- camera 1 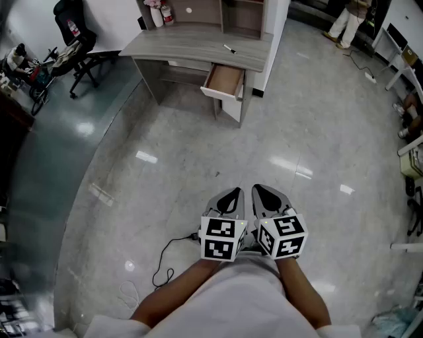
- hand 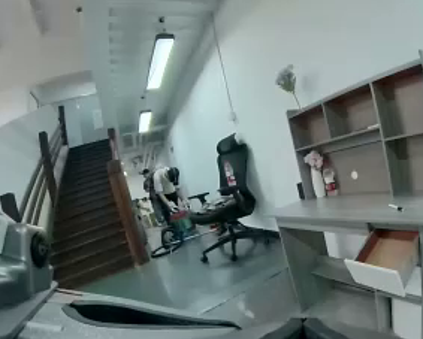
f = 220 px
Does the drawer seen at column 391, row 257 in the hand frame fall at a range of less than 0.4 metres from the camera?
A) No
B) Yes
A) No
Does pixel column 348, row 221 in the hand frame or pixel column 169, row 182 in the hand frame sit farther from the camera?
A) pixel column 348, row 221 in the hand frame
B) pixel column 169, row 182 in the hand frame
B) pixel column 169, row 182 in the hand frame
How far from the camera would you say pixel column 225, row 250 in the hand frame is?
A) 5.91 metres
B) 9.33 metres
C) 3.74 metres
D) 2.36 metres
D) 2.36 metres
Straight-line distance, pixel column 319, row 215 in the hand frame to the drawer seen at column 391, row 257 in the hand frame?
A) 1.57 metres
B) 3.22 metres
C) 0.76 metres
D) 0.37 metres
D) 0.37 metres
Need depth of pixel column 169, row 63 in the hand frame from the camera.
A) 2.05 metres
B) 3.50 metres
B) 3.50 metres
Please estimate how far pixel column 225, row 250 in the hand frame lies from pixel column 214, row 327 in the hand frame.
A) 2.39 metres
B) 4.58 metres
A) 2.39 metres
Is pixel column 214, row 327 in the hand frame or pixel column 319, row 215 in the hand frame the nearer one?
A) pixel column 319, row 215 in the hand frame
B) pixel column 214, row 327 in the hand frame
B) pixel column 214, row 327 in the hand frame
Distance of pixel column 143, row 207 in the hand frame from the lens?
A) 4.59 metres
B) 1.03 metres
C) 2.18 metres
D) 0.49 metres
A) 4.59 metres
